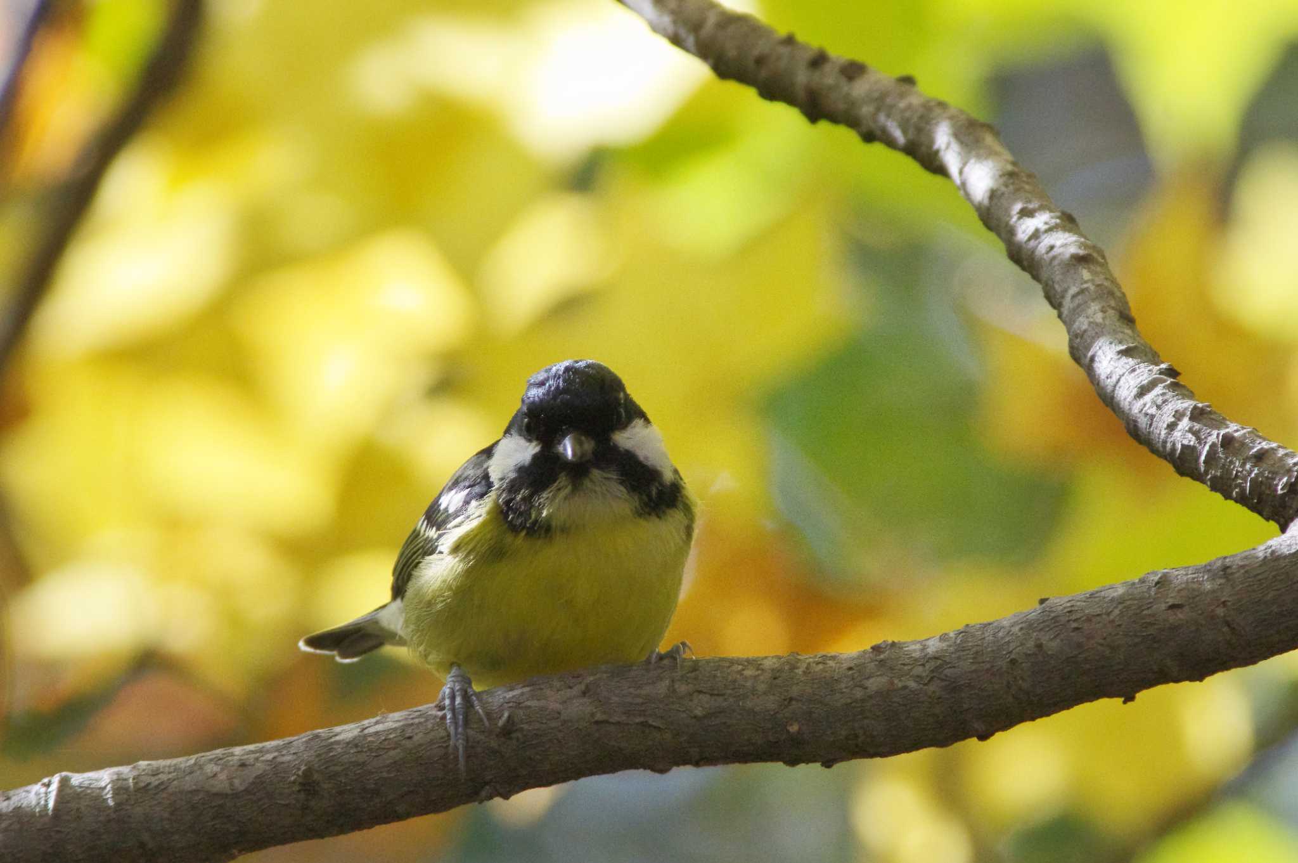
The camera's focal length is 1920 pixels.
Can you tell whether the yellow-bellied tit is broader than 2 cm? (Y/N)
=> Y
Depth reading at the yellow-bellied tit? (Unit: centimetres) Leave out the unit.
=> 33.2
